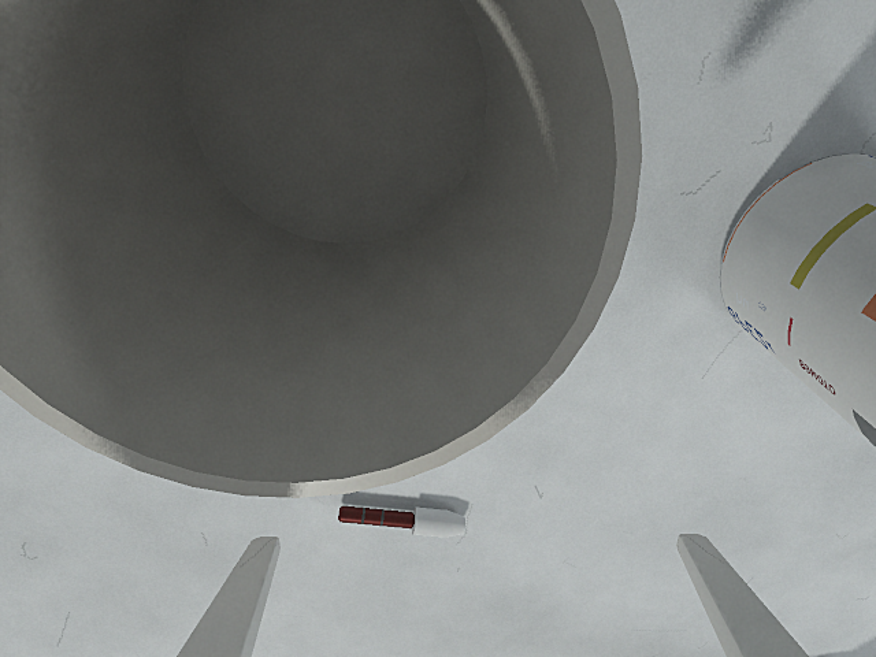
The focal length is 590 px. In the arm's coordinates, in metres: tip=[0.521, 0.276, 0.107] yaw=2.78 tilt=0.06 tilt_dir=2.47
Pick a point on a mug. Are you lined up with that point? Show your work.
Mug: pixel (305, 226)
Going straight down, the gripper lands at: (442, 322)
Error right in the image ~ -0.042 m
Error up in the image ~ 0.037 m
Image right, in the arm's axes = (cos(yaw), sin(yaw)) = (cos(2.78), sin(2.78)) = (-0.935, 0.354)
Image up, in the arm's axes = (-sin(yaw), cos(yaw)) = (-0.354, -0.935)
Move = error right * image right + error up * image up = -0.042 * (-0.935, 0.354) + 0.037 * (-0.354, -0.935) = (0.026, -0.049) m
Goal = tip + move = (0.521, 0.276) + (0.026, -0.049) = (0.547, 0.227) m
Distance to move = sqrt(0.026**2 + (-0.049)**2) = 0.055 m
Lined up (within 0.02 m)? 0.055 >= 0.02, so no
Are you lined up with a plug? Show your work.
Plug: pixel (414, 519)
Going straight down, the gripper lands at: (442, 322)
Error right in the image ~ -0.010 m
Error up in the image ~ -0.083 m
Image right, in the arm's axes = (cos(yaw), sin(yaw)) = (cos(2.78), sin(2.78)) = (-0.935, 0.354)
Image up, in the arm's axes = (-sin(yaw), cos(yaw)) = (-0.354, -0.935)
Move = error right * image right + error up * image up = -0.010 * (-0.935, 0.354) + (-0.083) * (-0.354, -0.935) = (0.039, 0.074) m
Goal = tip + move = (0.521, 0.276) + (0.039, 0.074) = (0.560, 0.350) m
Distance to move = sqrt(0.039**2 + 0.074**2) = 0.084 m
Lined up (within 0.02 m)? 0.084 >= 0.02, so no
